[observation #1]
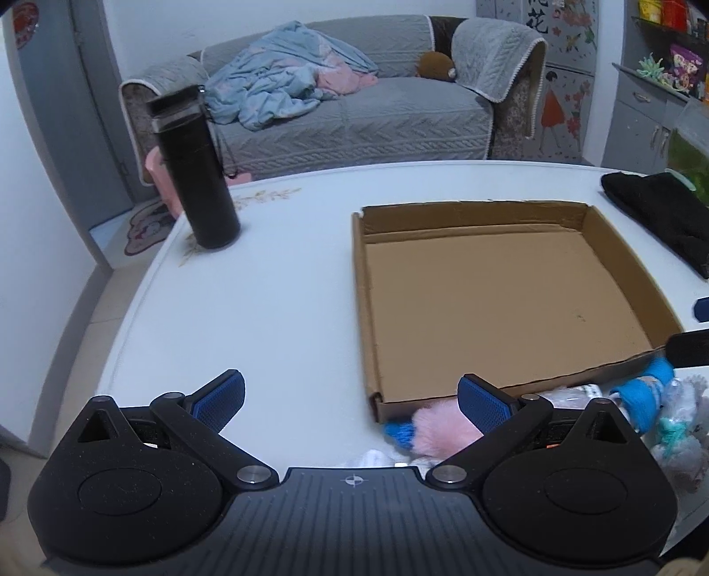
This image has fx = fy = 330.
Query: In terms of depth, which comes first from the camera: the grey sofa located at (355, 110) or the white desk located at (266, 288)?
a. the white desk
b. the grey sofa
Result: a
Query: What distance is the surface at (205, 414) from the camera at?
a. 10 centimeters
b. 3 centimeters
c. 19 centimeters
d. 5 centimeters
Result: a
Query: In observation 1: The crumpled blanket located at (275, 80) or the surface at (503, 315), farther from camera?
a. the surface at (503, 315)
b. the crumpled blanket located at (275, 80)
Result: b
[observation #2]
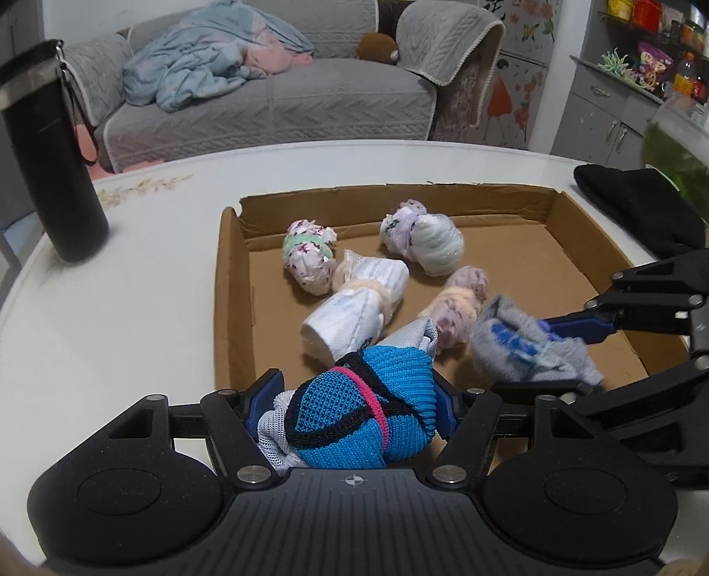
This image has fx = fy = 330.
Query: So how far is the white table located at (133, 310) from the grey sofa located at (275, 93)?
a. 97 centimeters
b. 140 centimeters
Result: a
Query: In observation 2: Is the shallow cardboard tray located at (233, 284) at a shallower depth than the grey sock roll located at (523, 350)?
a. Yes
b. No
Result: b
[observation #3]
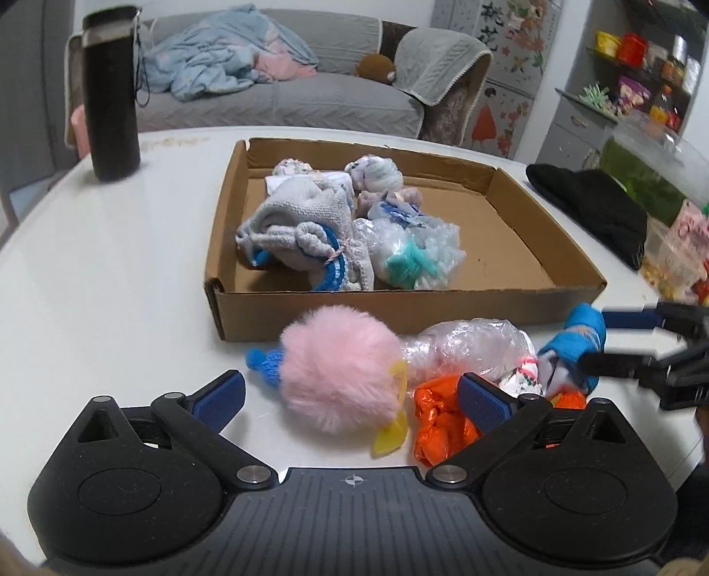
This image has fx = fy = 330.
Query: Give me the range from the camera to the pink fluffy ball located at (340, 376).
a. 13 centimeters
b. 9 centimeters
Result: a
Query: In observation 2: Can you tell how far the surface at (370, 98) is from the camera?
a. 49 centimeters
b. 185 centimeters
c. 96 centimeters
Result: c
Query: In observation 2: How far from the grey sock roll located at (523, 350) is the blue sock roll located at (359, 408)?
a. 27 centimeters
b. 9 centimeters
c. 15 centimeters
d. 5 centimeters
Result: b
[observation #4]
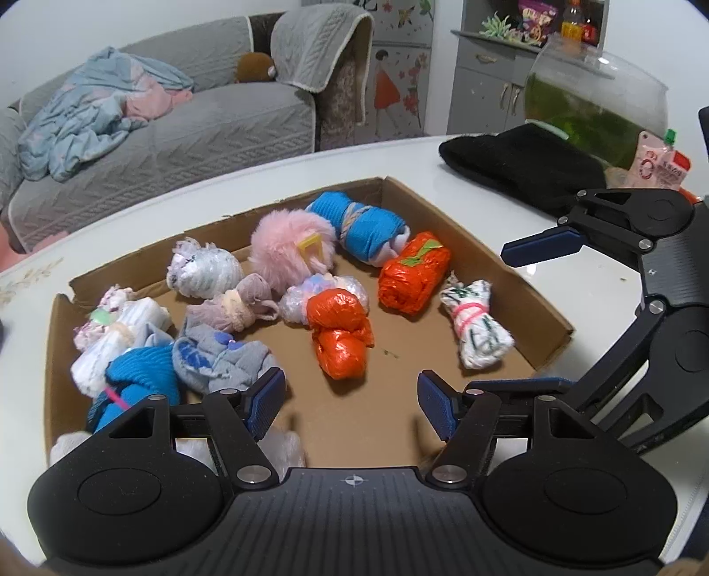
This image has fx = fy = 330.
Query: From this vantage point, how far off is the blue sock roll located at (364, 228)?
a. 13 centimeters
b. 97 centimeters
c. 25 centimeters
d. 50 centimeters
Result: c
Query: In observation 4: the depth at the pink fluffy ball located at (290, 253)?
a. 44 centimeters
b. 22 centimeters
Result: b
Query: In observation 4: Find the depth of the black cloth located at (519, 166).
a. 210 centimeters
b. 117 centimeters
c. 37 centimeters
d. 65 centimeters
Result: c
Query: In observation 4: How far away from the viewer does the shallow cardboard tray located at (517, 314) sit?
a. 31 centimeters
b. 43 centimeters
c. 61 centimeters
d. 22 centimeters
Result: d
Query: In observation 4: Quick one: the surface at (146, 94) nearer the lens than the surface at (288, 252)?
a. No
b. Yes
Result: a
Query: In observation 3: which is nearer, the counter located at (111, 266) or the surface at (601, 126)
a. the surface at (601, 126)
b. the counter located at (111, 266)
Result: b
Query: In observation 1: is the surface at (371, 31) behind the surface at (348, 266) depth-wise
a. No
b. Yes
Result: b
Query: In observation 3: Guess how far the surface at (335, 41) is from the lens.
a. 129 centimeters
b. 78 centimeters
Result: a
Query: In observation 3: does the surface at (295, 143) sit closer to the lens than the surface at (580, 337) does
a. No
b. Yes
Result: a
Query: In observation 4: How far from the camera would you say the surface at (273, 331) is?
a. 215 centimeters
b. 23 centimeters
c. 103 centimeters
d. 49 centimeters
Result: b
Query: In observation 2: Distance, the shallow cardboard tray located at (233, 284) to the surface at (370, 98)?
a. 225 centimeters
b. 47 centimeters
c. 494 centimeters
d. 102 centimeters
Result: d
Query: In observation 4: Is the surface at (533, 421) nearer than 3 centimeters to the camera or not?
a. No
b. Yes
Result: a
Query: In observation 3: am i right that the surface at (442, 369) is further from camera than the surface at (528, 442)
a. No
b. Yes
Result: b
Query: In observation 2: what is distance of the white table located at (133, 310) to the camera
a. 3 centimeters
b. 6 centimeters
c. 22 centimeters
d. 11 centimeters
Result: c
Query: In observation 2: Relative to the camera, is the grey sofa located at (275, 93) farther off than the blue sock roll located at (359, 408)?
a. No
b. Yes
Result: b
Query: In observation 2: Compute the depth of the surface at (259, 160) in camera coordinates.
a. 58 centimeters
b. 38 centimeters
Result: b
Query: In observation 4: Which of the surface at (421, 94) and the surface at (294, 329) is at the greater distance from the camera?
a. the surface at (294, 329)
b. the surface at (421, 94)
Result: b
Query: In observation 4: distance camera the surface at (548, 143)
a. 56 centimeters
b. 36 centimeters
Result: b
